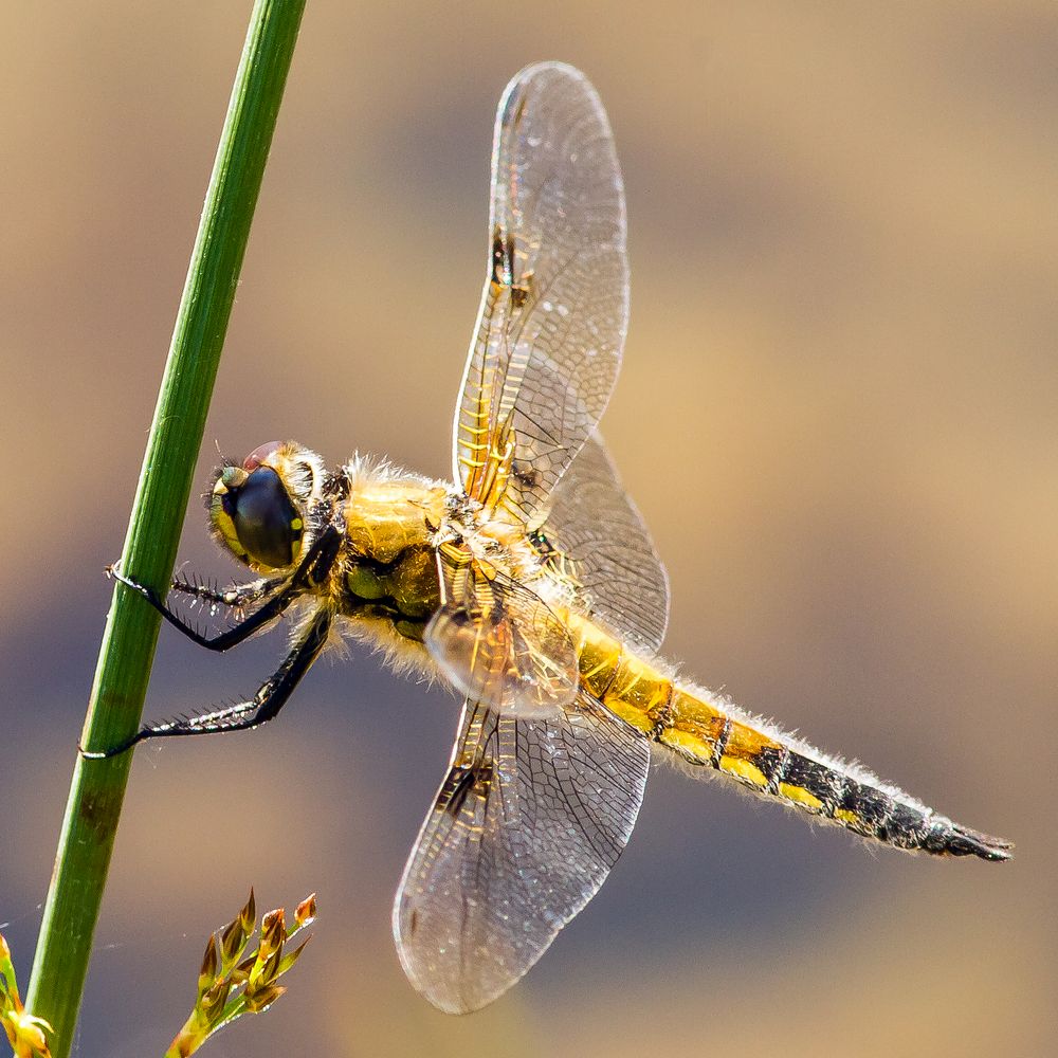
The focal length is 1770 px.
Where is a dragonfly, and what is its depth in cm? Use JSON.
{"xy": [512, 589], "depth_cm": 8.9}
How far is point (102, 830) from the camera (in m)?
0.066
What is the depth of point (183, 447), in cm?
6.6
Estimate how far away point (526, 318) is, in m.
0.091
